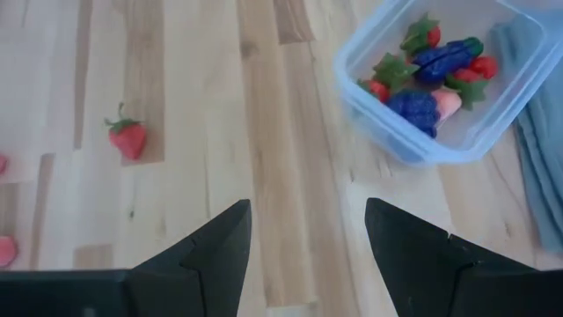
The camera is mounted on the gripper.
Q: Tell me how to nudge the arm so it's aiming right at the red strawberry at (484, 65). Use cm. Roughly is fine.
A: To center the red strawberry at (484, 65) on the tool axis, the gripper moves 18 centimetres right and 5 centimetres up.
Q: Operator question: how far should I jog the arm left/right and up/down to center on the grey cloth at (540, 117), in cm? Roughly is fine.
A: The in-plane displacement between the gripper axis and the grey cloth at (540, 117) amounts to 23 centimetres right and 0 centimetres up.
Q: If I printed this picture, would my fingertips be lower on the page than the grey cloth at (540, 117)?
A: Yes.
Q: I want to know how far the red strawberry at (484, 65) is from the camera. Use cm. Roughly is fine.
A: As far as I can tell, the red strawberry at (484, 65) is 27 centimetres from the camera.
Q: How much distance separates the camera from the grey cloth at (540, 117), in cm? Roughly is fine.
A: The distance between the lens and the grey cloth at (540, 117) is 26 centimetres.
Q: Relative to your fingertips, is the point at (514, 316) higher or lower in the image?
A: The point at (514, 316) is lower in the image.
